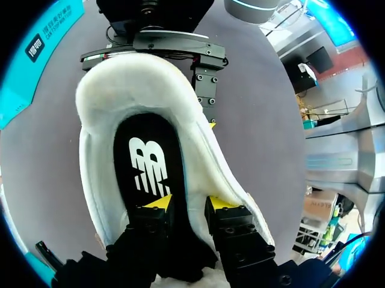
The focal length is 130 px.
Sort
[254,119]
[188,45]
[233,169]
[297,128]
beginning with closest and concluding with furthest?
[188,45], [233,169], [254,119], [297,128]

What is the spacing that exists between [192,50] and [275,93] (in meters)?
0.238

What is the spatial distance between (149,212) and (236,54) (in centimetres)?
29.4

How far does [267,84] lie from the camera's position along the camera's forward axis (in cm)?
21.5

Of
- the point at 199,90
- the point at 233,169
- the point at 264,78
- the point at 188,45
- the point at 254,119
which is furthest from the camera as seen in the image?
the point at 264,78

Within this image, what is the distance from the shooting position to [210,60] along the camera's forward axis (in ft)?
0.282

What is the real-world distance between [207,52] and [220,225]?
126mm

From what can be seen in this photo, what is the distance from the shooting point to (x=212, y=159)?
3.33 inches

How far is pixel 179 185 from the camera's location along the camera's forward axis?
0.110 m

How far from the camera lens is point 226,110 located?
0.574 ft

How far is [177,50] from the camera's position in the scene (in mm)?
76

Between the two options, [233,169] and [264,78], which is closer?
[233,169]

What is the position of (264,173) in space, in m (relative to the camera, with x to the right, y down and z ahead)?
(0.125, 0.046, 0.188)

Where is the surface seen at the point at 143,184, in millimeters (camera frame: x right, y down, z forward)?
(-44, 35, 108)

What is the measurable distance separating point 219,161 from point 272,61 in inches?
14.03

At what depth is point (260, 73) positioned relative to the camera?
0.698 ft

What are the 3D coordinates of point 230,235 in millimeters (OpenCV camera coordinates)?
(22, 51, 57)

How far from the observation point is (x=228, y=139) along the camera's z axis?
0.562 ft

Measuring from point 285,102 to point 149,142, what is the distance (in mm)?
310

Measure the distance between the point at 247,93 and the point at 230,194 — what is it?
0.589 ft

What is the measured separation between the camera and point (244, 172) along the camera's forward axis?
17.5cm

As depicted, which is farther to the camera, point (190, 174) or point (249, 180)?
point (249, 180)

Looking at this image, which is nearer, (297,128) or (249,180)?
(249,180)
